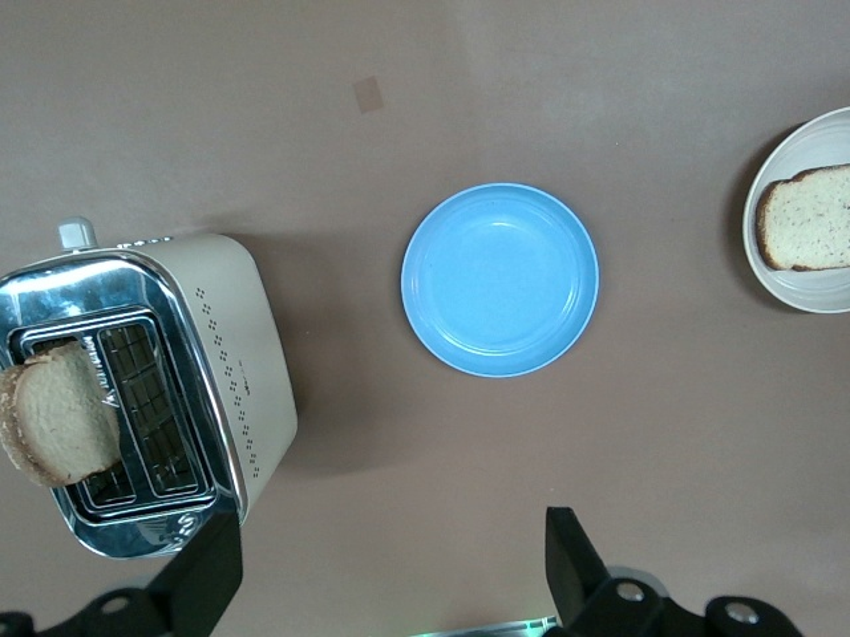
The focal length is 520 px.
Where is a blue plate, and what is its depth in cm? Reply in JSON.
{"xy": [500, 271], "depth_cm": 53.5}
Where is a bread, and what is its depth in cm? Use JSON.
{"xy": [57, 425], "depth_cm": 36.9}
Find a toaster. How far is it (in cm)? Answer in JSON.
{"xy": [169, 315], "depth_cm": 37.1}
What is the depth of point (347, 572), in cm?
63.6
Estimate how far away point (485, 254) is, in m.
0.531
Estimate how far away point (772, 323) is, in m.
0.550
